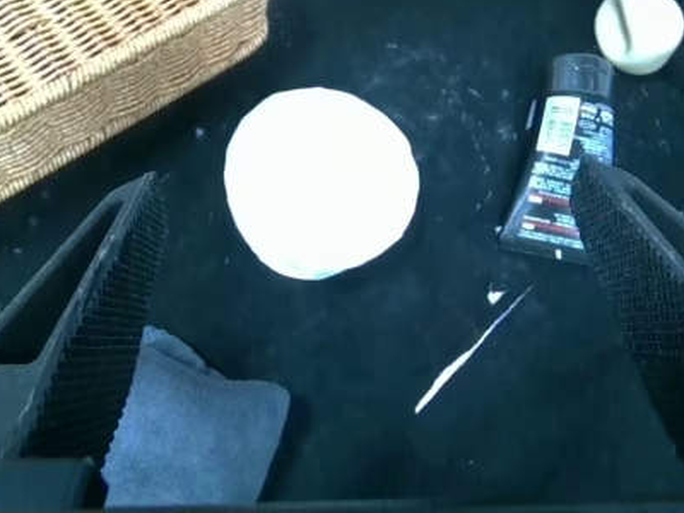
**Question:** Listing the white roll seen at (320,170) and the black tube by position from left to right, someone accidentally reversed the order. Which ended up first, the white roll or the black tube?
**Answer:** the black tube

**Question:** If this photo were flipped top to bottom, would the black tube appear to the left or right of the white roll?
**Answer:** right

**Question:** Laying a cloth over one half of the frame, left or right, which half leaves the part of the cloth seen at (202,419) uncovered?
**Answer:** right

